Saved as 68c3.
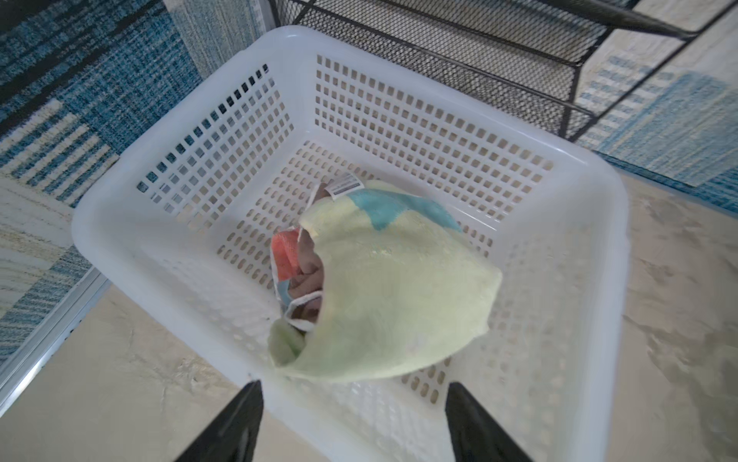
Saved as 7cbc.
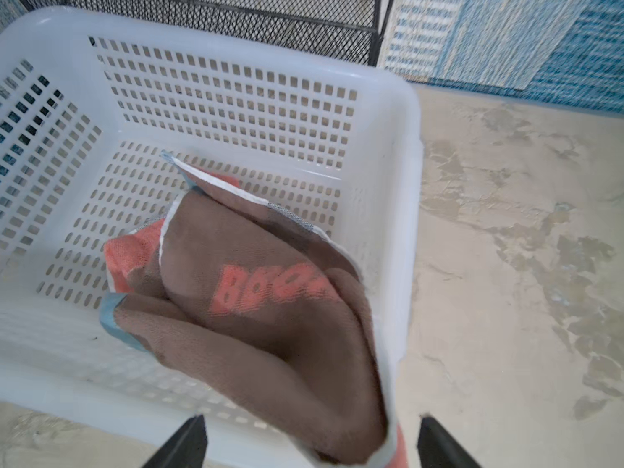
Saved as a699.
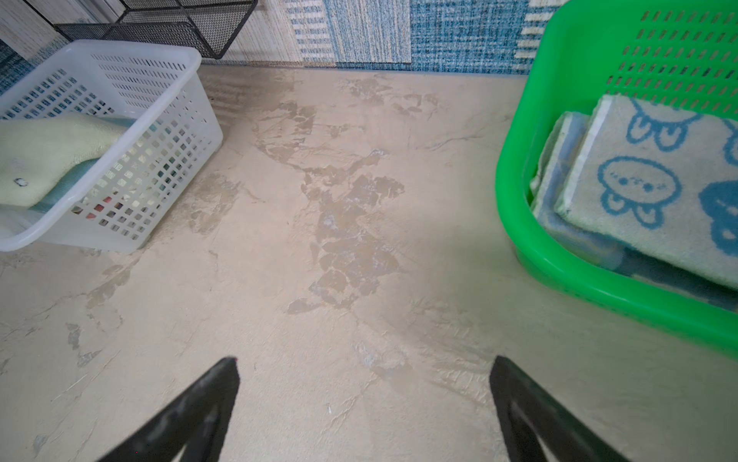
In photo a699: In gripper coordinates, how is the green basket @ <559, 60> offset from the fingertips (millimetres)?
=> 158 mm to the right, then 106 mm up, then 177 mm forward
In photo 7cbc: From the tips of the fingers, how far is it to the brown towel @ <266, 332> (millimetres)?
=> approximately 97 mm
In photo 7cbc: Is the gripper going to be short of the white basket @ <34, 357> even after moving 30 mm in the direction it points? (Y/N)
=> Y
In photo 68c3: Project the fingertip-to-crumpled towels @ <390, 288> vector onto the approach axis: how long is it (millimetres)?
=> approximately 55 mm
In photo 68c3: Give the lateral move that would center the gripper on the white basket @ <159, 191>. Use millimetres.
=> 162 mm to the left
